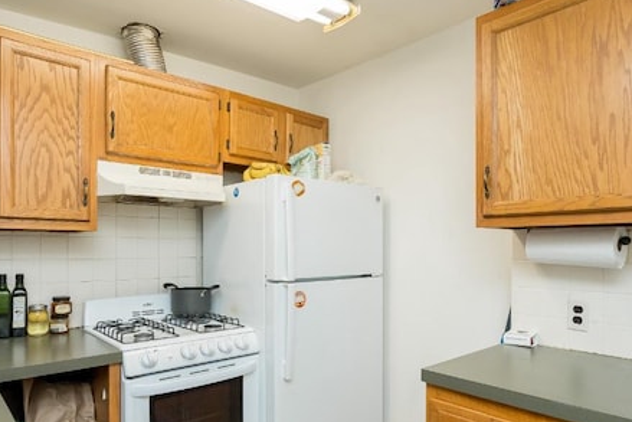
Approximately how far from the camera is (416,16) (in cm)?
236

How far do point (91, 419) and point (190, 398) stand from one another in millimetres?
407

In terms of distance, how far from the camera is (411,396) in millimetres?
2516

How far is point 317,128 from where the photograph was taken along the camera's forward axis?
3.10 m

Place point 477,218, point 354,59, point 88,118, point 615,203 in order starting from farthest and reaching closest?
1. point 354,59
2. point 88,118
3. point 477,218
4. point 615,203

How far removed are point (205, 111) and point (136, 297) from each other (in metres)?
1.07

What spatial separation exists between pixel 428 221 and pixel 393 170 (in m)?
0.39

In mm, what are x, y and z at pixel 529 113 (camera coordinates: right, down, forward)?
(759, -346, 1655)

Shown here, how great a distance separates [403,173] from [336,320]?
0.94m

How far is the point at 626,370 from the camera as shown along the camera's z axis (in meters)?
1.46

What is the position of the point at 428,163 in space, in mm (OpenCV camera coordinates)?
(618, -257, 2546)

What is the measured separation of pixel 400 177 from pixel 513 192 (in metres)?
1.04

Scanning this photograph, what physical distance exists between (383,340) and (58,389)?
5.48 feet

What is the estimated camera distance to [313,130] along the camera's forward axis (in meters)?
3.07

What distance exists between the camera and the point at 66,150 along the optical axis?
6.89 ft

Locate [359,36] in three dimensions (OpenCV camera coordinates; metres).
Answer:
(0.24, -0.94, 2.58)

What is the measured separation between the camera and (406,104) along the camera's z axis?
8.78ft

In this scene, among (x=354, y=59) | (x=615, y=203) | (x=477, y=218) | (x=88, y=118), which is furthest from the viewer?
(x=354, y=59)

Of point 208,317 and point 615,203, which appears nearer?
point 615,203

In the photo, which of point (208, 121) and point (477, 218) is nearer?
point (477, 218)

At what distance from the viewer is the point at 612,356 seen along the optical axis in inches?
64.2

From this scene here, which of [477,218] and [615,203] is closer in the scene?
[615,203]

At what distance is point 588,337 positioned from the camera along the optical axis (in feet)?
5.58
